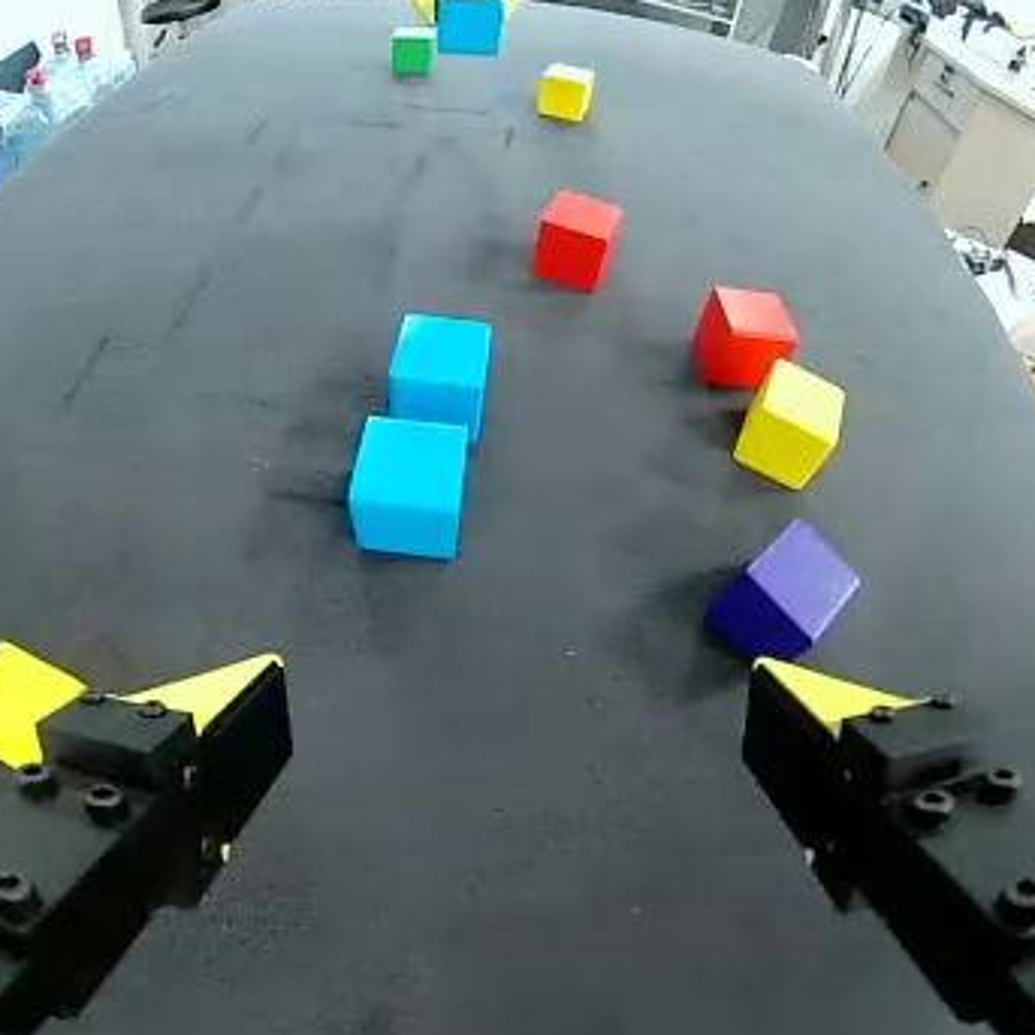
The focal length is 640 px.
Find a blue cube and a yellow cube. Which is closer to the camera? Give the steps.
Blue cube: pixel (408, 475), depth: about 17.5 cm
Yellow cube: pixel (792, 429), depth: about 20.7 cm
Depths: 17.5 < 20.7
Closer: blue cube
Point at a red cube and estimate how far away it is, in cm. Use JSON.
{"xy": [743, 333], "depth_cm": 23.1}
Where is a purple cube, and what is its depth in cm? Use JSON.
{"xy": [792, 595], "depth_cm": 16.4}
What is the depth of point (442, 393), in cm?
20.1
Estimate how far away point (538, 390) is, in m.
0.240
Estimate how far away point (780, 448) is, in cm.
21.5
